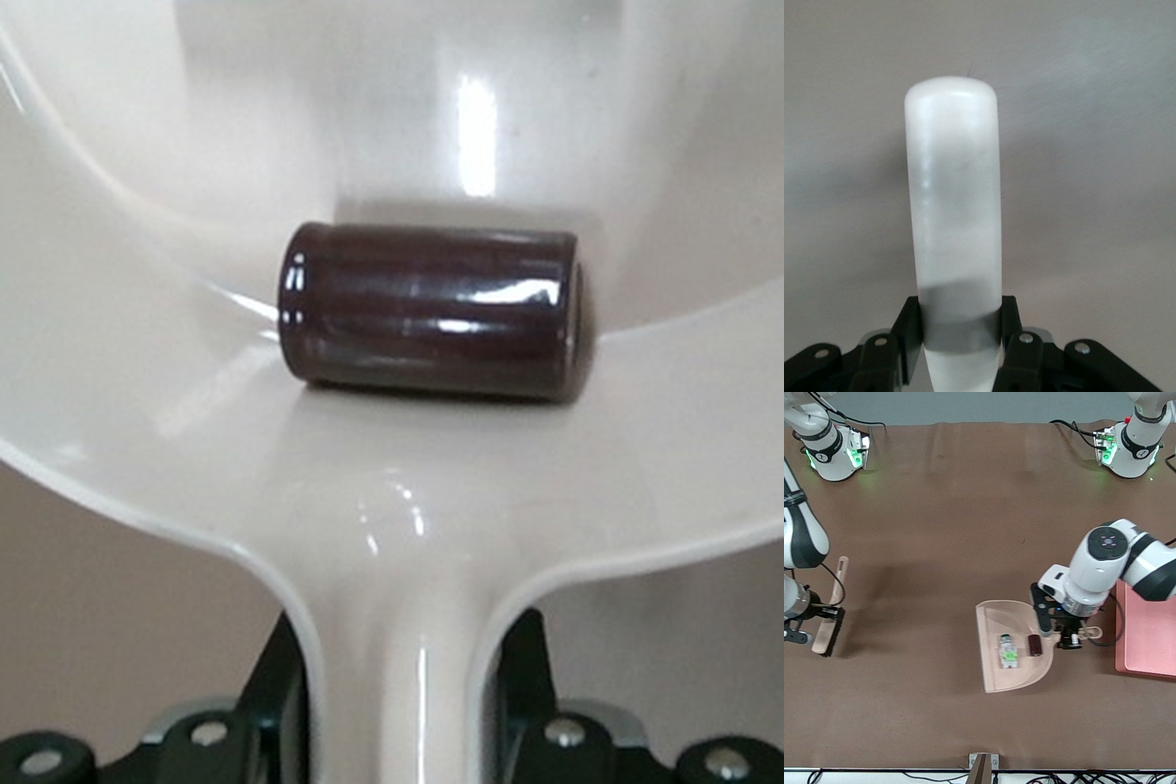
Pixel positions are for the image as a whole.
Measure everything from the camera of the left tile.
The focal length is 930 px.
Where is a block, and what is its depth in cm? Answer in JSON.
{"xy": [433, 314], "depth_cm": 17.2}
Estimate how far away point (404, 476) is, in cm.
16.4
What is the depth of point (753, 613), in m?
0.306
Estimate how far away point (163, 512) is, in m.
0.143
